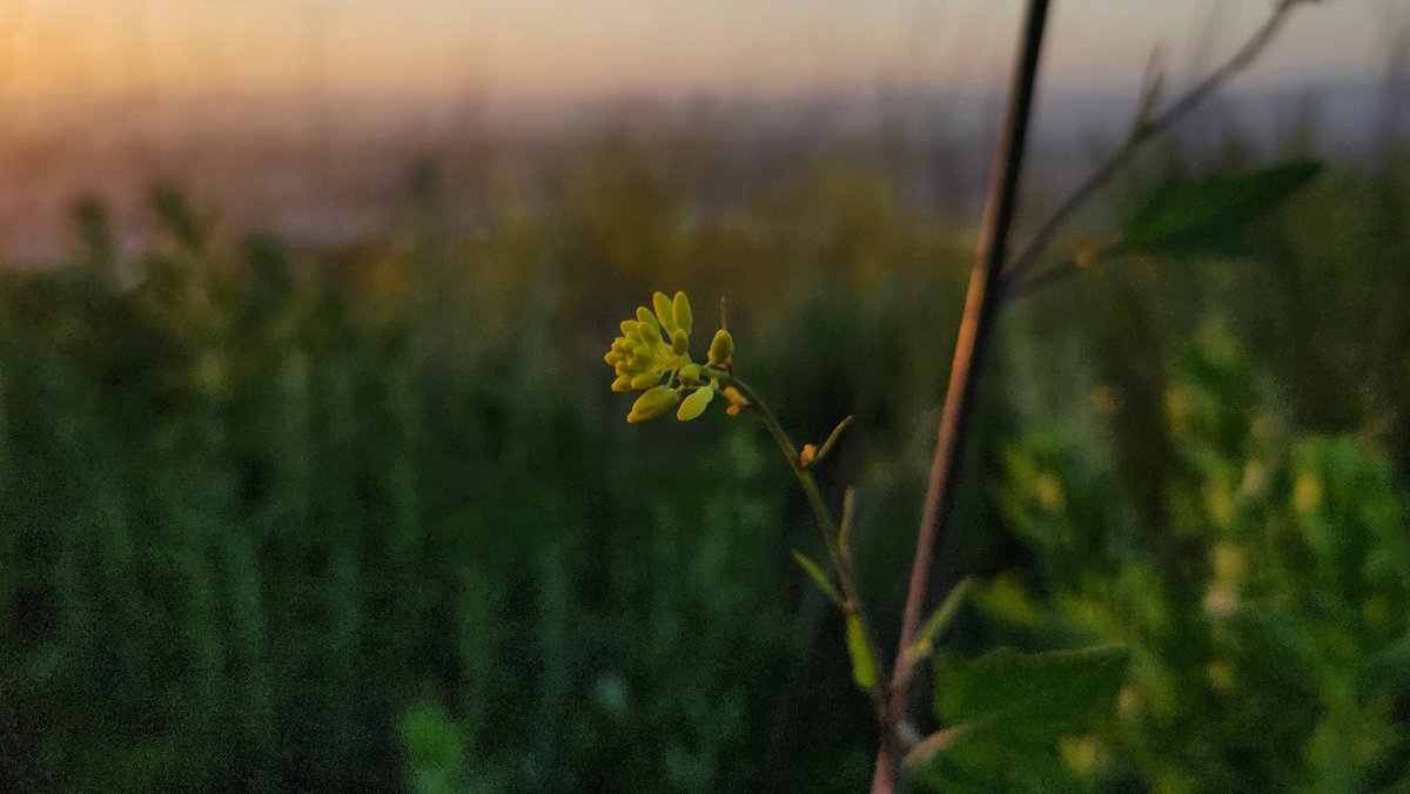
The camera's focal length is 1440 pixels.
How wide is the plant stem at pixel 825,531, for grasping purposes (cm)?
0.2 centimeters
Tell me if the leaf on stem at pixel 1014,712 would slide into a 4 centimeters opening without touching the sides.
Yes
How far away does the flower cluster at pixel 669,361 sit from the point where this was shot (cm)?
22.0 centimeters
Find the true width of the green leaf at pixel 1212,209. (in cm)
1.3 centimeters
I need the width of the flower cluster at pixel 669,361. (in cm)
2.0 centimeters
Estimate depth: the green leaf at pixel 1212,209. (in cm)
25.2 centimeters
